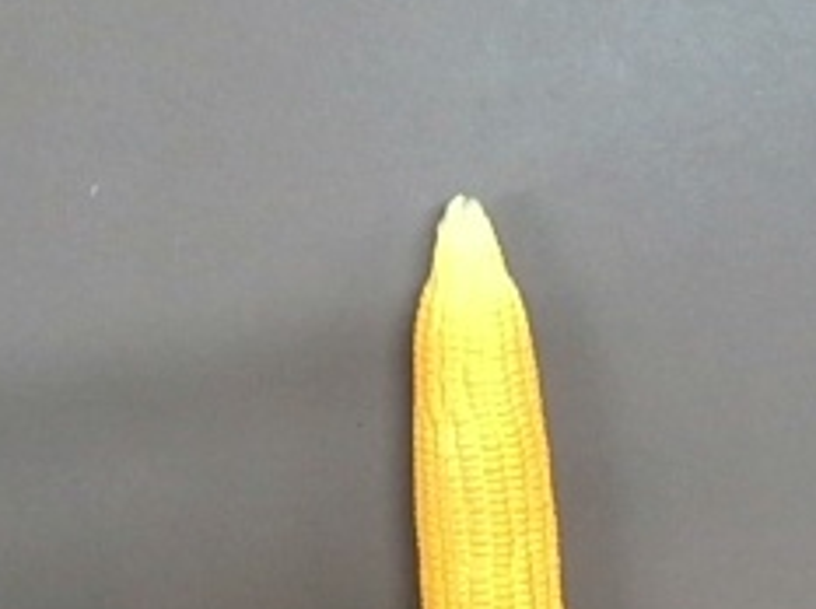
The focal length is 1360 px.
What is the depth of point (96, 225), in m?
0.49
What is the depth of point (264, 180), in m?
0.48
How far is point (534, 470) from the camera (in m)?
0.48
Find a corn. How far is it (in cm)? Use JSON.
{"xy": [488, 547], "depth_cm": 47.6}
